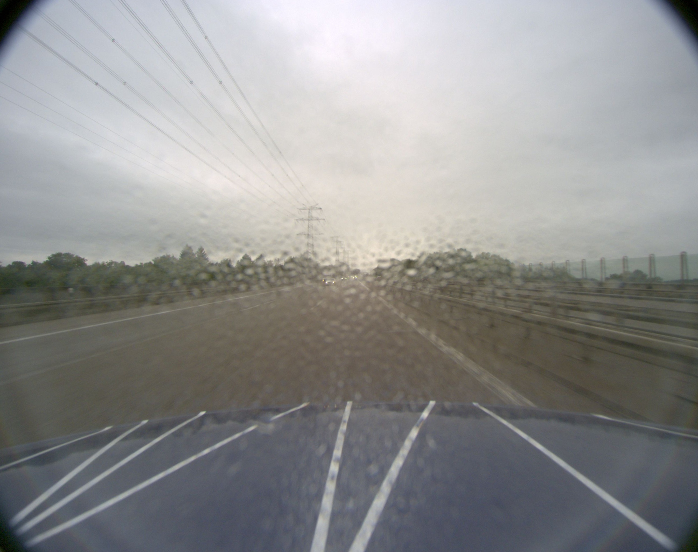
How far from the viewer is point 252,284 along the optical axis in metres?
37.7

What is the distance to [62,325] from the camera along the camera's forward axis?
33.5 feet

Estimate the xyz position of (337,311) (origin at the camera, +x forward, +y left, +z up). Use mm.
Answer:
(11874, 617, -1574)

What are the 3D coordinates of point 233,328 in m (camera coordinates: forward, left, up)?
(8.49, 4.06, -1.72)

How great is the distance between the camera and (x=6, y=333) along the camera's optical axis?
8793mm

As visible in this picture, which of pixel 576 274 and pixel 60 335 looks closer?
pixel 60 335

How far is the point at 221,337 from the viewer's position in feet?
23.9

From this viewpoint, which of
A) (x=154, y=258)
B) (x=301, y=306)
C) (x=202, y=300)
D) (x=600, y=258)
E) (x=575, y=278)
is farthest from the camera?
(x=154, y=258)

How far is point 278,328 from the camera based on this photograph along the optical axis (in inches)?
332

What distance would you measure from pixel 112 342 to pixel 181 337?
1.74 metres

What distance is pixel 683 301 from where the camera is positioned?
1726 centimetres

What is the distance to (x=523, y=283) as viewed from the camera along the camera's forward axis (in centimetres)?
3442

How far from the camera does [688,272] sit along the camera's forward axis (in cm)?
1837

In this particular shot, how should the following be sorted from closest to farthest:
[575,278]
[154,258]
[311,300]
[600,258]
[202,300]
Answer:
1. [311,300]
2. [202,300]
3. [600,258]
4. [575,278]
5. [154,258]

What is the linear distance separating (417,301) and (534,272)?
96.2 ft

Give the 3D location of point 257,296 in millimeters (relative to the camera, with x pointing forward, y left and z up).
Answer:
(22816, 8686, -1668)

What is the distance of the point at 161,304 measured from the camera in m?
17.5

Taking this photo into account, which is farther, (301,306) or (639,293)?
(639,293)

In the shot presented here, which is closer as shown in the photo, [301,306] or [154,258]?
[301,306]

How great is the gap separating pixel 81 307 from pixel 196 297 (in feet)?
28.3

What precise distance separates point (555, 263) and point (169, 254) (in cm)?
8695

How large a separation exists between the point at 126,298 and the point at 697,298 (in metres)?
39.4

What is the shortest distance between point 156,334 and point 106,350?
5.95 feet
